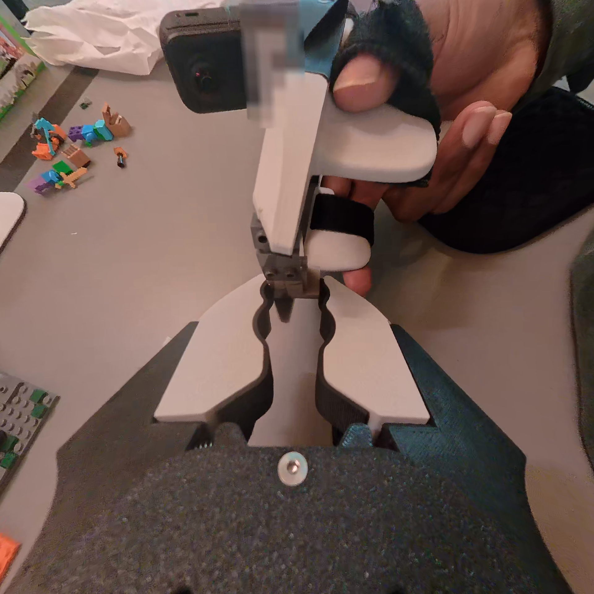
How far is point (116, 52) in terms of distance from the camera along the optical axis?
12.31 inches

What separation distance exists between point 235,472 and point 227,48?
196mm

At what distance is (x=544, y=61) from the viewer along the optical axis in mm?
125

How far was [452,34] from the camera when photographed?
0.343ft

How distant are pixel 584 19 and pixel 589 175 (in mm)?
116

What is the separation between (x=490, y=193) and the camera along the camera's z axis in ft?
0.63

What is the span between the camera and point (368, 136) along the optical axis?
0.08m

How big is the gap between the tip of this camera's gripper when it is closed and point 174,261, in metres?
0.14

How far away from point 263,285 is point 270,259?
0.02 metres

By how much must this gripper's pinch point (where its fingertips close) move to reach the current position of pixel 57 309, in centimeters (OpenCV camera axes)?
(-20.7, 2.0, 7.3)

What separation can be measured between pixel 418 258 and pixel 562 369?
0.375 feet

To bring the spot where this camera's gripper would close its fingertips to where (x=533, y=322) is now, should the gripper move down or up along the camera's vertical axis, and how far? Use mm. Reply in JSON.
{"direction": "down", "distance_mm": 27}

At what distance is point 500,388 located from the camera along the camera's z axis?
161 mm

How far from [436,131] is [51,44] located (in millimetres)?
550

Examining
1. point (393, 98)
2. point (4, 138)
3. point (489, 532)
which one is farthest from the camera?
point (4, 138)

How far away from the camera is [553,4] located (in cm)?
11.1

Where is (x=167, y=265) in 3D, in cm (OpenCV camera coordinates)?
(-11.5, -2.8, 22.2)

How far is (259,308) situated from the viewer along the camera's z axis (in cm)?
10.1

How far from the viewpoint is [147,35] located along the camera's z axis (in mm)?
298

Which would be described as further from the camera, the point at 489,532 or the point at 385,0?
the point at 385,0

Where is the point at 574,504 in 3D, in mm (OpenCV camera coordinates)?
(152, 114, 137)

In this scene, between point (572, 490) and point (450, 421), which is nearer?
point (450, 421)

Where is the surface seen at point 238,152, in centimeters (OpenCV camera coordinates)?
(-6.2, -15.3, 26.4)

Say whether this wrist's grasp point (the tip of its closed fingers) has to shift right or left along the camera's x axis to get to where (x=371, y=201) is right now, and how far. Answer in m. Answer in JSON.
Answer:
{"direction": "right", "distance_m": 0.047}

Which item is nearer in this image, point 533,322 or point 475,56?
point 475,56

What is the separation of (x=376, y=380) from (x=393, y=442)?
17 millimetres

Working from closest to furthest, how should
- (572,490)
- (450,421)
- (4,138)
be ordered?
(450,421) → (572,490) → (4,138)
